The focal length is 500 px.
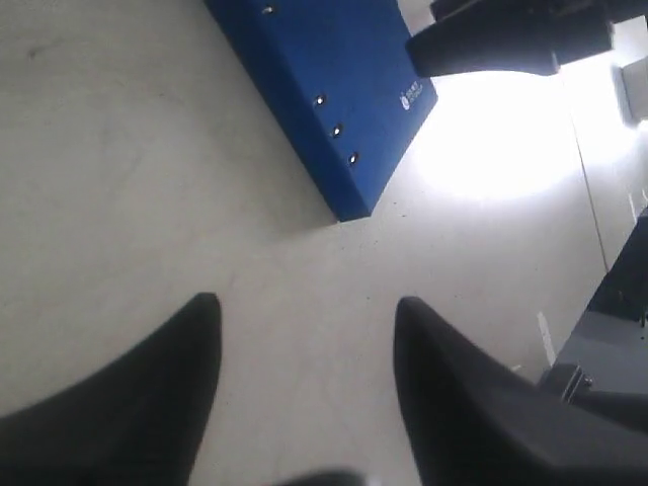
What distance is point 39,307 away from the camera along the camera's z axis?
169 millimetres

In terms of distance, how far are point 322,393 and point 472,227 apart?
213mm

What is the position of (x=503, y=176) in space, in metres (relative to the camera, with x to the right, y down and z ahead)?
(0.171, -0.041, 0.472)

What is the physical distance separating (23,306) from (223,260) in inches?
3.17

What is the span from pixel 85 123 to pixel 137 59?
0.039m

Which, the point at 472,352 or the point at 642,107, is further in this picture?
the point at 642,107

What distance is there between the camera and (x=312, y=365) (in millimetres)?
252

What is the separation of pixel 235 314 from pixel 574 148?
22.49 inches

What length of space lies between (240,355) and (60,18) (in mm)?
154

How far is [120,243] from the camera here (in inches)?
7.59

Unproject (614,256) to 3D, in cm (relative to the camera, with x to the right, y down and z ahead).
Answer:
(41.5, 5.1, 71.6)

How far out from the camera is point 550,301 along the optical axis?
0.505m

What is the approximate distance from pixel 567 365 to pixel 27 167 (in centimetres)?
48.0

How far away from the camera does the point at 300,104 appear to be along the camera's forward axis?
0.251m

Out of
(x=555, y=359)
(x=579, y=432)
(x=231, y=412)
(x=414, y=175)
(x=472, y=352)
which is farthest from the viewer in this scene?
(x=555, y=359)

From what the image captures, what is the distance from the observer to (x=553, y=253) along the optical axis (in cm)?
53.2

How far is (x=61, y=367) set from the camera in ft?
0.558

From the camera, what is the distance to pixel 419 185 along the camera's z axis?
35.8cm

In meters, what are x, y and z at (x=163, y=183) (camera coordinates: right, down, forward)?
(-0.067, -0.015, 0.210)

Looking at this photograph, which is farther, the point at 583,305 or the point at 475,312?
the point at 583,305

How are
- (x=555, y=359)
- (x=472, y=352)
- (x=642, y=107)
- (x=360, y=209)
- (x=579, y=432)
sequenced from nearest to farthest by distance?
(x=579, y=432)
(x=472, y=352)
(x=360, y=209)
(x=555, y=359)
(x=642, y=107)

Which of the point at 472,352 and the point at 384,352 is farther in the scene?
the point at 384,352

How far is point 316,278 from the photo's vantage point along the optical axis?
10.46 inches
